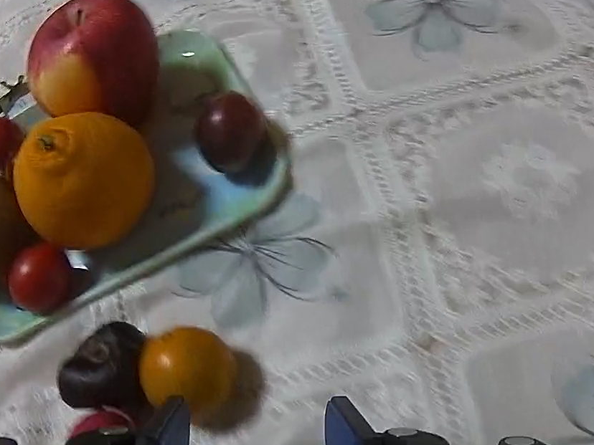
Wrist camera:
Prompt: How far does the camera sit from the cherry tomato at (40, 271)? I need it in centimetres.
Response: 24.3 centimeters

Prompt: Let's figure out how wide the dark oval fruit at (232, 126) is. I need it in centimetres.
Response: 3.2 centimeters

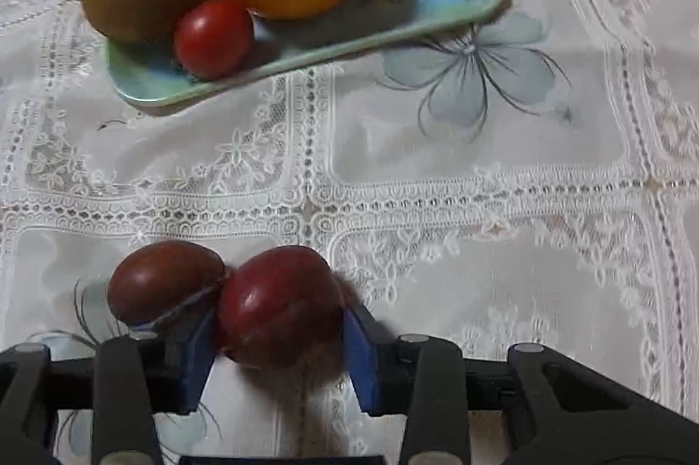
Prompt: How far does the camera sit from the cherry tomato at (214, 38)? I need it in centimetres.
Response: 20.4 centimeters

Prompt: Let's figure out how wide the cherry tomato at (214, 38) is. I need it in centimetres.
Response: 3.5 centimeters

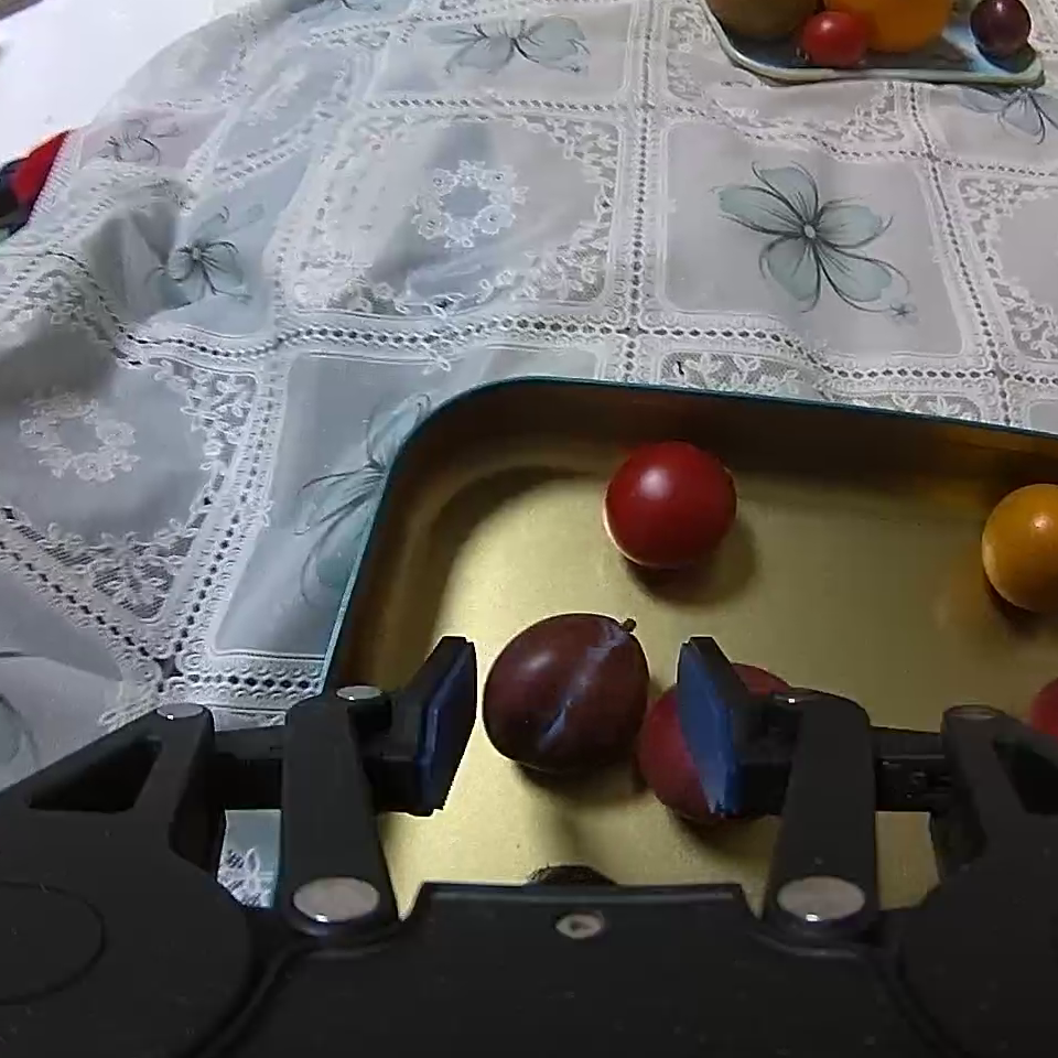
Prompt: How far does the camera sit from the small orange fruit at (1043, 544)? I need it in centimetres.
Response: 20.5 centimeters

